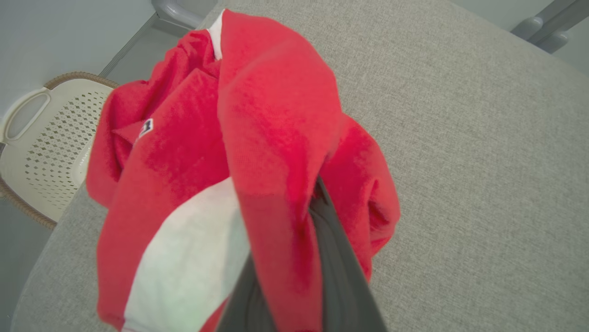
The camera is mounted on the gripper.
[INFO] the surface at <465, 254> depth estimate: 154 millimetres
[INFO] camera depth of the surface at <470, 264>: 152 millimetres
[INFO] farther one between the surface at <468, 275> and the surface at <526, 145>: the surface at <526, 145>
